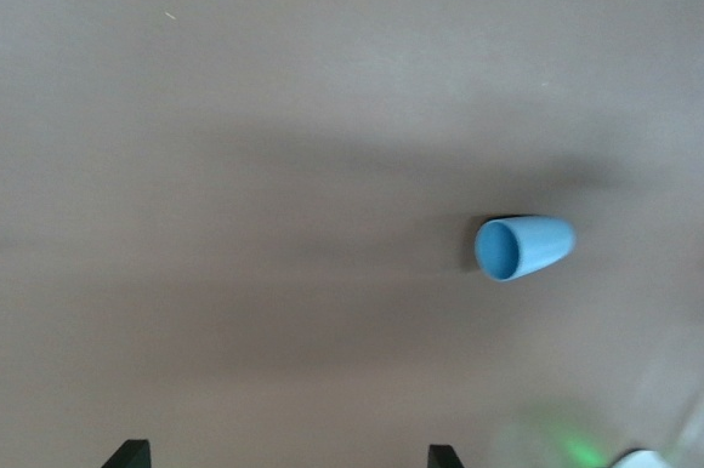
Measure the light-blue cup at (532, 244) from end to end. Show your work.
Real size ≈ 12.8 cm
Opposite edges: (476, 254), (575, 237)
Size in pixels = √((575 − 476)² + (254 − 237)²) = 100 px
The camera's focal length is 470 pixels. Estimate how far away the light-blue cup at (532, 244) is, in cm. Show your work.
Distance from the camera = focal length × real size / size in pixels = 470 × 12.8 / 100 = 60.2 cm
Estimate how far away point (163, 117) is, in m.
0.438
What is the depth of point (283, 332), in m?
0.578
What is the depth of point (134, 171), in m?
0.449
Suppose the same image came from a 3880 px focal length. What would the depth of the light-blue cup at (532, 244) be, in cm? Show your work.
Distance from the camera = focal length × real size / size in pixels = 3880 × 12.8 / 100 = 496.6 cm
